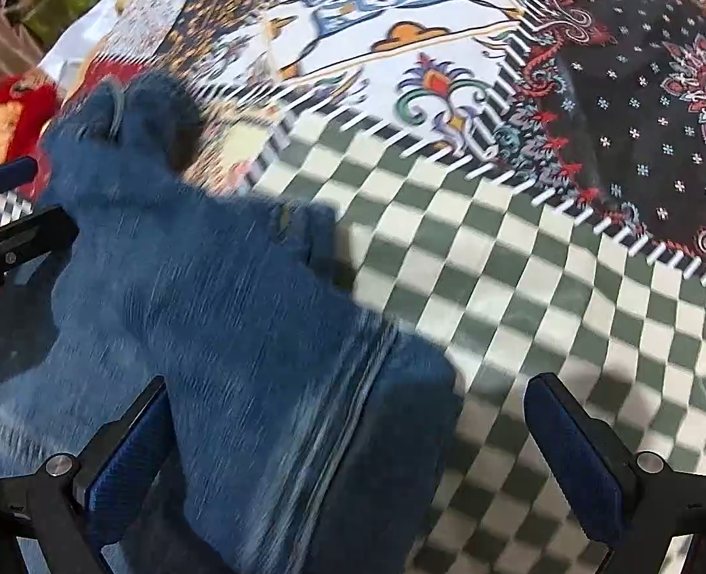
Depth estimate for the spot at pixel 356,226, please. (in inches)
6.5
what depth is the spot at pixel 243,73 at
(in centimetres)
20.4
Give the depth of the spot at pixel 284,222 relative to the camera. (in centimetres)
14.1
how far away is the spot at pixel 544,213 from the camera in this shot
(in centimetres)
15.5
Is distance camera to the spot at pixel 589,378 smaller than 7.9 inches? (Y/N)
Y.
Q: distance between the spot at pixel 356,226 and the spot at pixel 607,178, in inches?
4.7
